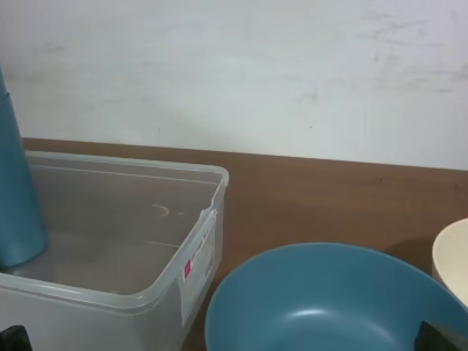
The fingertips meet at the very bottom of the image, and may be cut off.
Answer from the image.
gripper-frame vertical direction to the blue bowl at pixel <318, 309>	Down.
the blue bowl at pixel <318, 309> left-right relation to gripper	Right.
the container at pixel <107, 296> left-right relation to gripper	Left.
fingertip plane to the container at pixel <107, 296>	0.110 metres.
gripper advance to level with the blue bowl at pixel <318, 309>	0.178 metres.
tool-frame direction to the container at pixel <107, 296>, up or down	Down.
